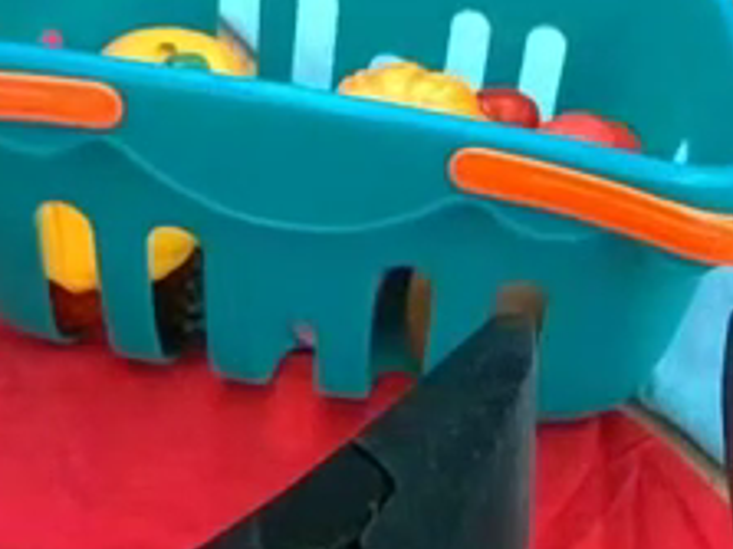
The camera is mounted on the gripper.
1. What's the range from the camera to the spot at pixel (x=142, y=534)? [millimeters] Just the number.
259
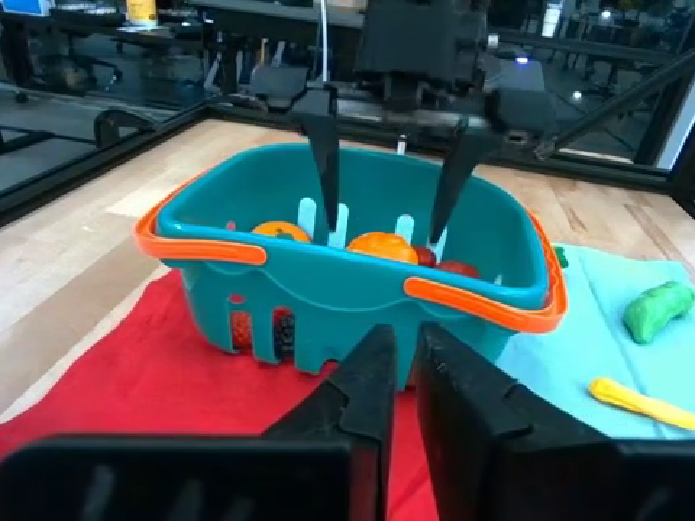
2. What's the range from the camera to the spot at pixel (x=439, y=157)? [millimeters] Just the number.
715
